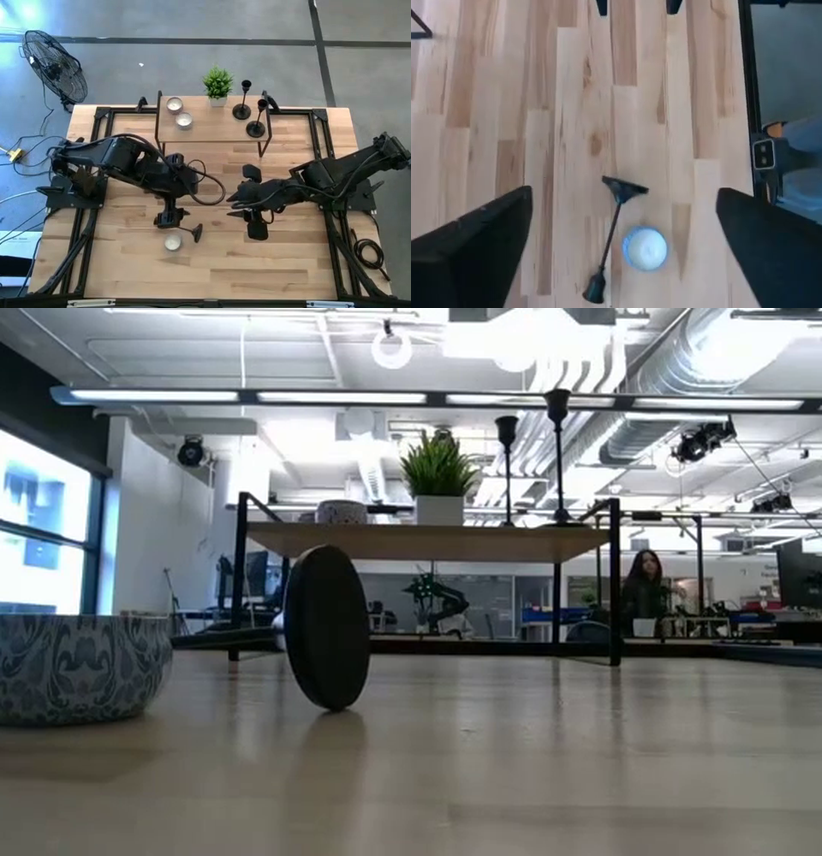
- Teleop check — nudging the hand 50cm forward, would it still be short of the holder located at x=611, y=235?
A) Yes
B) No
- B) No
- in gripper frame, up/down to the holder located at x=611, y=235?
A) up by 20.5cm
B) down by 20.5cm
- B) down by 20.5cm
